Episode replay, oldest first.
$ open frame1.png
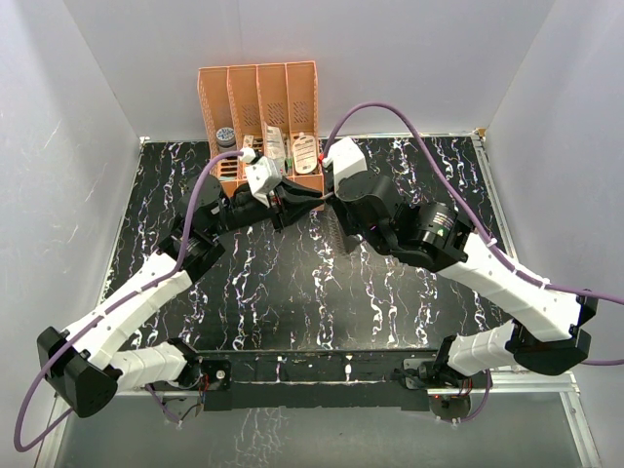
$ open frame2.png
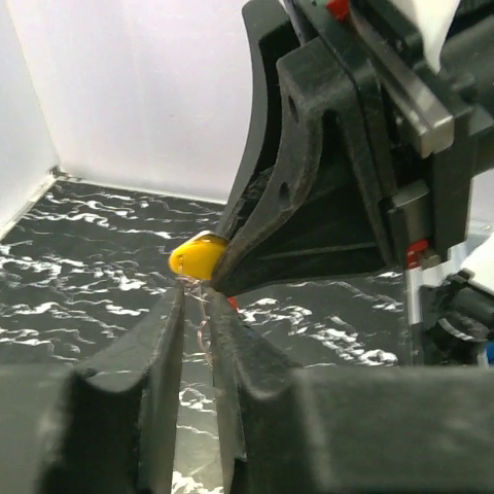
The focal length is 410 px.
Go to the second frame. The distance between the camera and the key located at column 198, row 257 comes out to 17 cm.
